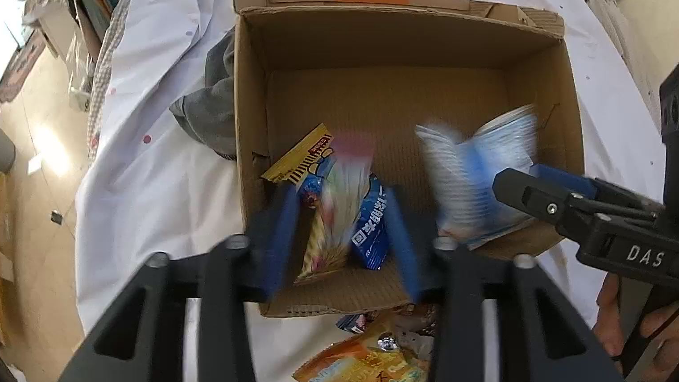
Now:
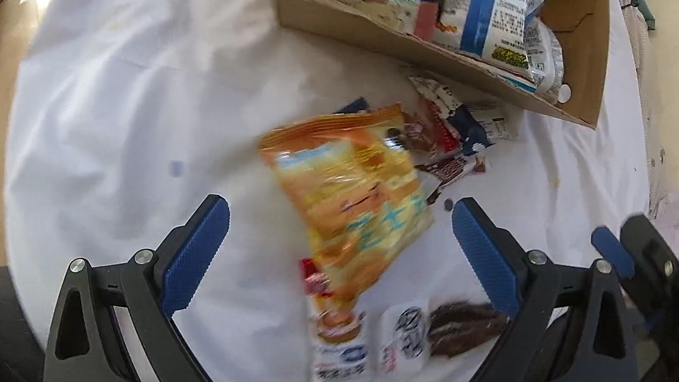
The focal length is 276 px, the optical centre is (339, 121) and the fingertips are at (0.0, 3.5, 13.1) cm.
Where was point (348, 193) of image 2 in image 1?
out of view
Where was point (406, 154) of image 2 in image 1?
[395, 353]
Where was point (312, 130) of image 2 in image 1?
[326, 355]
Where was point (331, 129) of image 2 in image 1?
[338, 351]
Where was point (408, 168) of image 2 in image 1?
[399, 360]
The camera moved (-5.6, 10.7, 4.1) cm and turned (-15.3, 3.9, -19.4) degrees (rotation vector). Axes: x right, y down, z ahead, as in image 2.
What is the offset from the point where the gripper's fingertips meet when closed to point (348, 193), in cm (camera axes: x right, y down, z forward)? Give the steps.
In image 1: out of view, so can't triangulate
Depth by eye: about 13.2 cm
Right of the camera: about 0.4 cm
Down from the camera: about 3.6 cm
From the fingertips = (right, down, depth) - fingertips = (0.4, 3.6, 13.2) - (0.0, 3.5, 13.1) = (0.4, 0.1, 0.1) cm
If I closed now, would that point be between the fingertips? yes
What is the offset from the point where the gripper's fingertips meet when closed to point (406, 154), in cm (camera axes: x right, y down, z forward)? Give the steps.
In image 1: (395, 353)
Lens distortion: too large to triangulate
Depth by eye: about 14.3 cm
Right of the camera = (x - centre x) * depth / focal length = (406 - 339) * 14.3 / 276 = 3.5 cm
Down from the camera = (y - centre y) * depth / focal length = (154 - 121) * 14.3 / 276 = 1.7 cm
From the fingertips = (right, down, depth) - fingertips = (3.5, 1.7, 14.3) - (0.0, 3.5, 13.1) = (3.5, -1.8, 1.2) cm
If I closed now, would that point be between the fingertips? no
